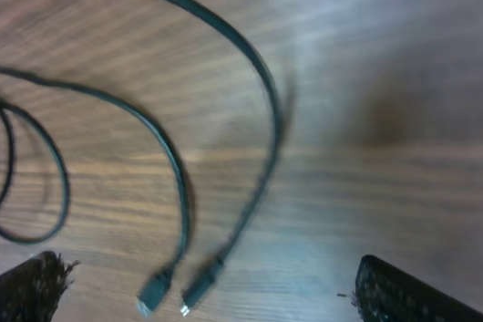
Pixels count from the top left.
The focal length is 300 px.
With respect to the fingers, the small plug near column 155, row 290 is located on the left.
The along-axis distance from the fingertips to the small plug near column 155, row 290 works out to 7.6 cm.
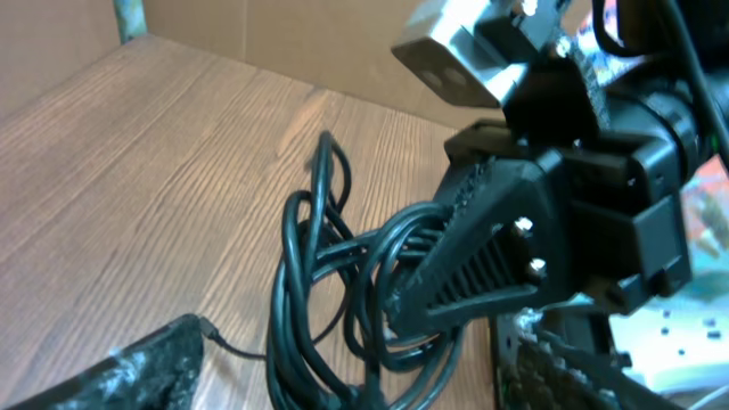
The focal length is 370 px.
With respect to the fingers, the white power strip is located on the right.
The along-axis distance from the fingertips to the white power strip works out to 14.6 cm.
